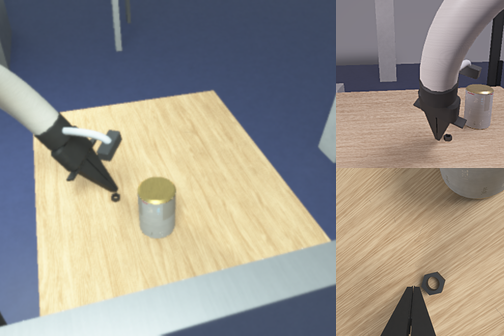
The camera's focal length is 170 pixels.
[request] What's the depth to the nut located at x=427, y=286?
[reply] Approx. 16.0 cm.
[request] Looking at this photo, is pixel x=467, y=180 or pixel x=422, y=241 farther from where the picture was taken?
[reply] Pixel x=422, y=241.
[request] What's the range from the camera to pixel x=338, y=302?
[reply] Approx. 19.2 cm.
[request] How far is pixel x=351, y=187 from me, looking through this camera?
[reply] Approx. 19.6 cm.
